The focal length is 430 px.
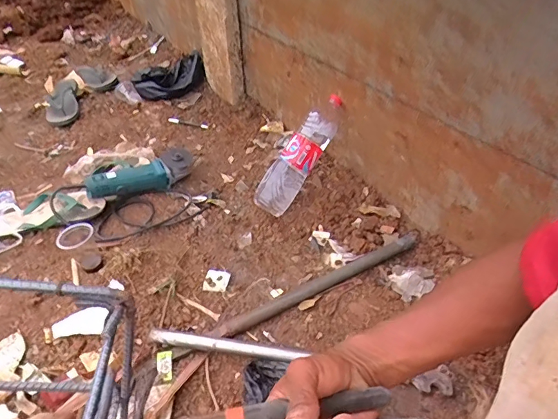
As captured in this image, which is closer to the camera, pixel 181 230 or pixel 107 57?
pixel 181 230

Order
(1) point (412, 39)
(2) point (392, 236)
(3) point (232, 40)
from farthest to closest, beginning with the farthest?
(3) point (232, 40)
(2) point (392, 236)
(1) point (412, 39)

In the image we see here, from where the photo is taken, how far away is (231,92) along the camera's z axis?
1.428m

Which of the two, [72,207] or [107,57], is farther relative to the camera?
[107,57]

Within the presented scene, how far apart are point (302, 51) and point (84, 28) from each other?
1559 millimetres

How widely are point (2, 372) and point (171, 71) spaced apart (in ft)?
4.013

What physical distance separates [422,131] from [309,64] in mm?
375

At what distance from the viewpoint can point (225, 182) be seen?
1.136m

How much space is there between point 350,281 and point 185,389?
35.5 centimetres

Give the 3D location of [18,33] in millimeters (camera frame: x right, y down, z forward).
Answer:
(-1227, -827, 2017)

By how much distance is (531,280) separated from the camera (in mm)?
328

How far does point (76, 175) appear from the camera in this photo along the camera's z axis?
1157 millimetres

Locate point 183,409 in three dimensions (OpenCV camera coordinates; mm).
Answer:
(-148, 310, 666)

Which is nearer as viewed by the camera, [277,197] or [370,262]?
[370,262]

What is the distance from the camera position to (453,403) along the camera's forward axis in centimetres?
64.8

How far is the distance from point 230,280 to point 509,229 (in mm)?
539

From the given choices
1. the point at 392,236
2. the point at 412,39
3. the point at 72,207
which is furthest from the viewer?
the point at 72,207

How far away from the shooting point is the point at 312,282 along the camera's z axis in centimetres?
84.3

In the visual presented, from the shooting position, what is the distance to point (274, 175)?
3.369 ft

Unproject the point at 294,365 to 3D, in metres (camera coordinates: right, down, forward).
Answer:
(0.012, 0.124, 0.343)

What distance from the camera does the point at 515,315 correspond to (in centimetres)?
36.5

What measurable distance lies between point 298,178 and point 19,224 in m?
0.662

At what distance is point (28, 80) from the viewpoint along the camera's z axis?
172.5 centimetres
